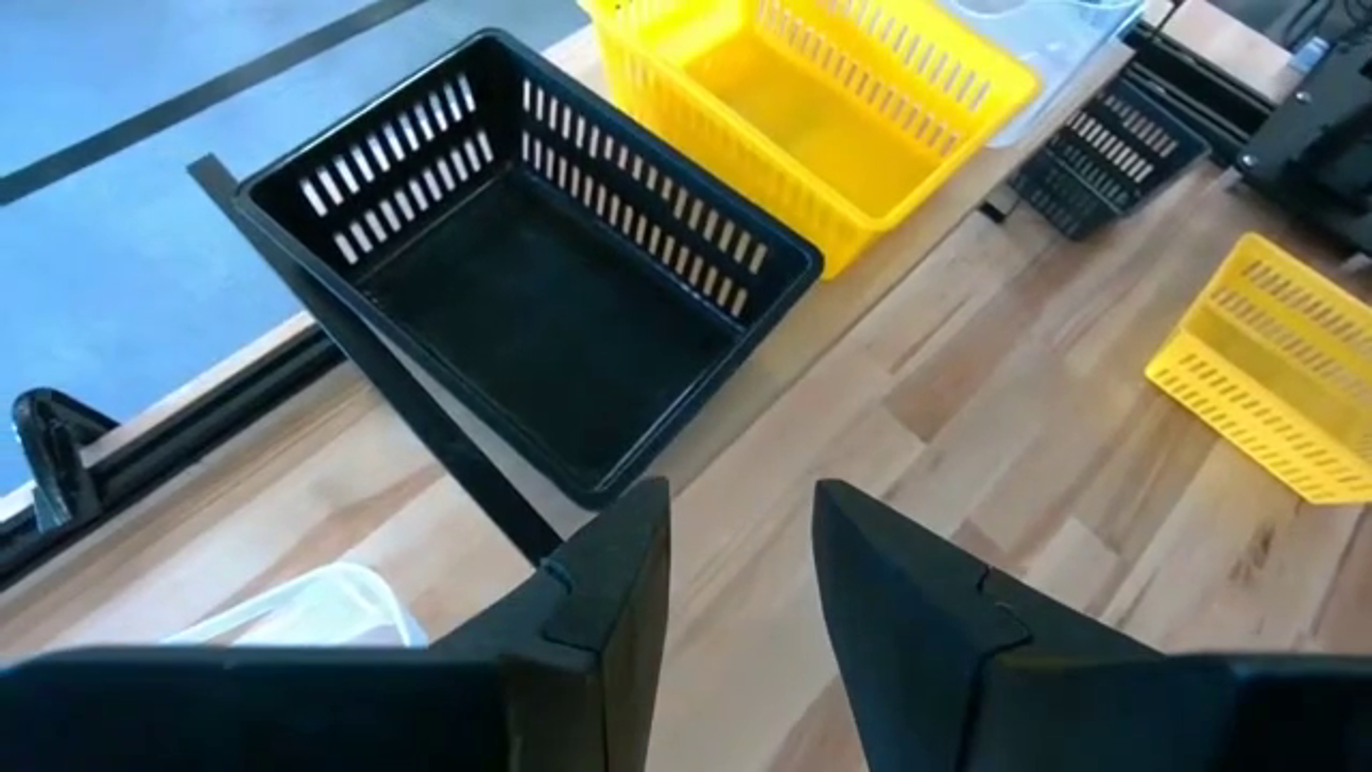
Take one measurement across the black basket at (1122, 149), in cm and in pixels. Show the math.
Real size ~ 12.1 cm
Edge pixels: (1053, 222), (1165, 109)
Apparent size = sqrt((1165 - 1053)**2 + (222 - 109)**2) = 159 px
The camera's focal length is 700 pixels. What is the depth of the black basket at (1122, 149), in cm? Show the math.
Distance from the camera = focal length * real size / apparent size = 700 * 12.1 / 159 = 53.3 cm
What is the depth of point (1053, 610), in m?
0.07
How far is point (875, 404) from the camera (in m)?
0.43
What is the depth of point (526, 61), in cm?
24.9
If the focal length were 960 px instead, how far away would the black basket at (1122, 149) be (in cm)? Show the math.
Distance from the camera = focal length * real size / apparent size = 960 * 12.1 / 159 = 73.1 cm
